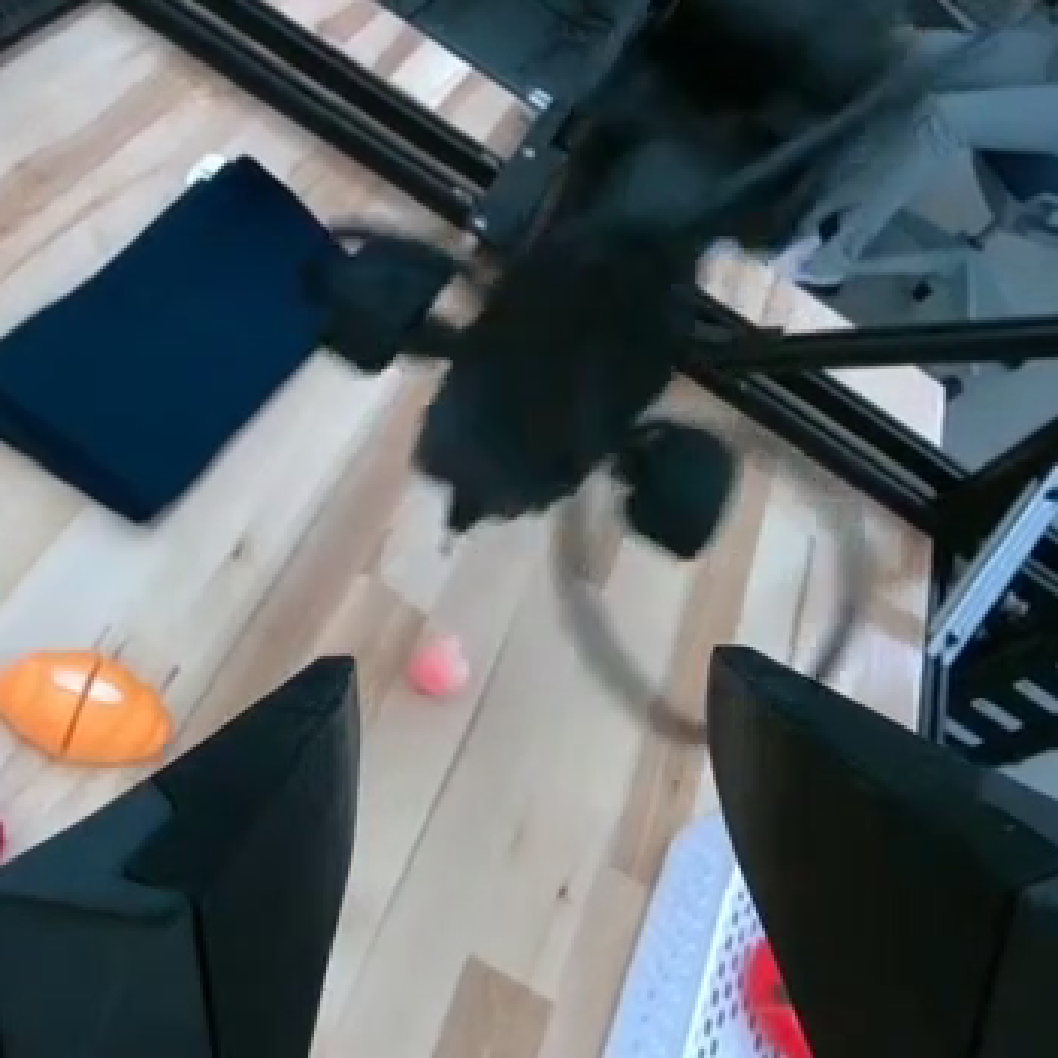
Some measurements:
Q1. I need the width of the navy cloth at <122, 382>.
A1. 0.118 metres

Q2. What's the distance from my viewpoint to the navy cloth at <122, 382>?
A2. 0.510 metres

